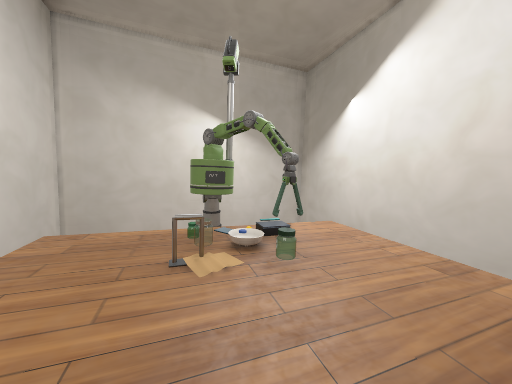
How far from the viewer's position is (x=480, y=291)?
677mm

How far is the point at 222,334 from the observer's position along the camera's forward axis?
0.458 m

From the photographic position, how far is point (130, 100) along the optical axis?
8.721 feet

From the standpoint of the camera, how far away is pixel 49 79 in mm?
2315

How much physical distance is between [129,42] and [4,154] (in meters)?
1.850

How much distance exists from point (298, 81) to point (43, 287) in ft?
12.372

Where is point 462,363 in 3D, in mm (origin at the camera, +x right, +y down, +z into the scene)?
(403, 335, 407)

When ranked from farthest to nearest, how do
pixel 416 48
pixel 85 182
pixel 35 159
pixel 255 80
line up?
pixel 255 80, pixel 85 182, pixel 35 159, pixel 416 48

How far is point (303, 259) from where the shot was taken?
0.883 meters

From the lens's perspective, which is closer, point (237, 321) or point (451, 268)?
point (237, 321)

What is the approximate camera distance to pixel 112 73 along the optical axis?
2.567m

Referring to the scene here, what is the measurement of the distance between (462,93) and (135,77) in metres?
3.349

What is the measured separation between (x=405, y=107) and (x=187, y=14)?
2.475m

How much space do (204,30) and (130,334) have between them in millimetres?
3115

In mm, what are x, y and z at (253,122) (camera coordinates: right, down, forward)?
(-16, -432, 1298)

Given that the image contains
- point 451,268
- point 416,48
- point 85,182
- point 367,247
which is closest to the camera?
point 451,268

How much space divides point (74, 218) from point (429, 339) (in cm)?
336.4

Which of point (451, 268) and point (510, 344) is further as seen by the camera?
point (451, 268)

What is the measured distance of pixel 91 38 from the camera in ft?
8.086

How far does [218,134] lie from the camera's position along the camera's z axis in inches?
59.71

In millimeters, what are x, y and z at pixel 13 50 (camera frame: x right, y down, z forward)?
(-2102, -1226, 1809)

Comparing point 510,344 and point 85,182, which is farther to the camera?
point 85,182

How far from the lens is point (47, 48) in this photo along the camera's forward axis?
89.66 inches
